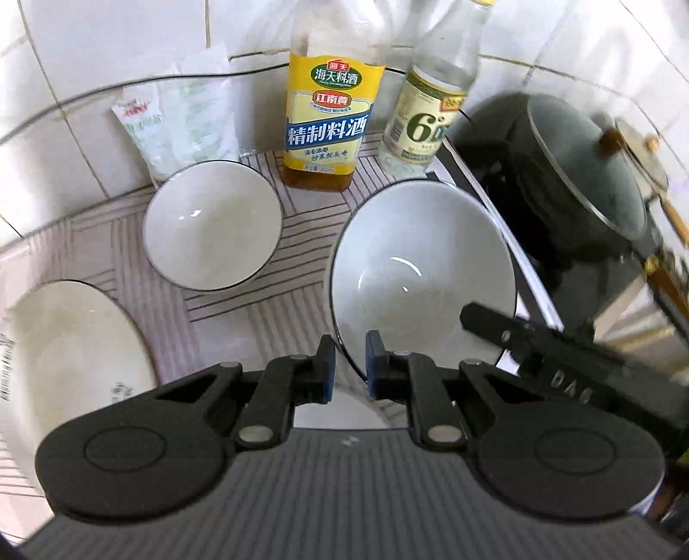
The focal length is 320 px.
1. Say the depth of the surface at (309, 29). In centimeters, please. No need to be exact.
Approximately 19cm.
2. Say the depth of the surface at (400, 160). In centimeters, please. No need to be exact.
Approximately 34cm.
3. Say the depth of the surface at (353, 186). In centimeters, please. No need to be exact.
Approximately 35cm.
